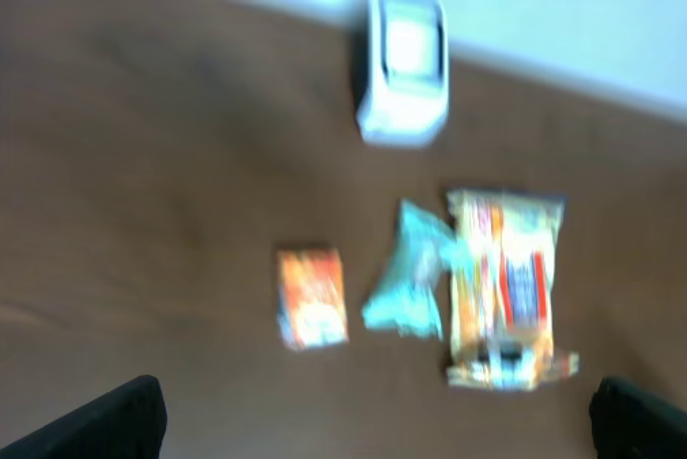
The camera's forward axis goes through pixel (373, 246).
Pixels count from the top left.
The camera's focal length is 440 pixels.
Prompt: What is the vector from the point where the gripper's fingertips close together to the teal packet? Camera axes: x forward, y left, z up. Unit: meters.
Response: (0.306, -0.024, -0.022)

